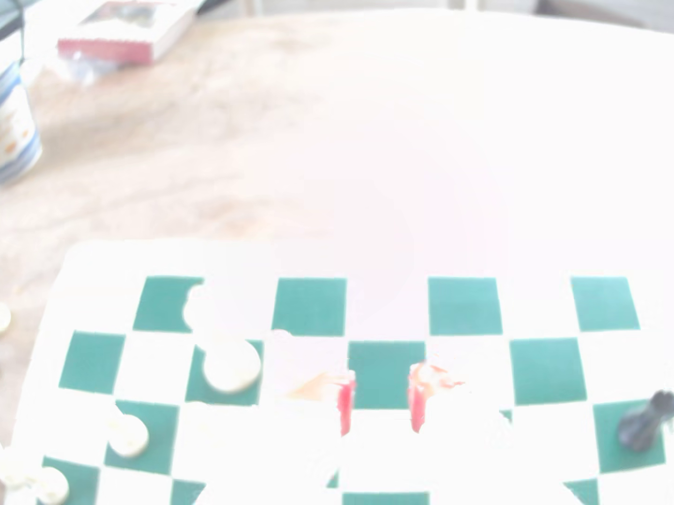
Operator: Estimate depth: the table at pixel (372, 145).
[A] 182 millimeters
[B] 368 millimeters
Robot: [B]
Operator: For this image, is the surface at (150, 110) less than 1000 millimeters away from the camera?
[A] Yes
[B] No
Robot: [A]
Operator: How far into the scene is the surface at (243, 365), counting from the camera?
[A] 254 millimeters
[B] 120 millimeters
Robot: [A]
Operator: How far off is the table at pixel (372, 145) from the surface at (150, 110)?
[A] 92 millimeters
[B] 47 millimeters
[C] 181 millimeters
[D] 354 millimeters
Robot: [C]
Operator: So how far away from us is the surface at (426, 95) in this picture?
[A] 249 millimeters
[B] 402 millimeters
Robot: [B]
Operator: Which is farther out, the surface at (610, 164) or the surface at (85, 398)?
[A] the surface at (610, 164)
[B] the surface at (85, 398)
Robot: [A]
Operator: Checking: how far is the surface at (160, 93) from my camera right now?
[A] 434 millimeters
[B] 274 millimeters
Robot: [A]
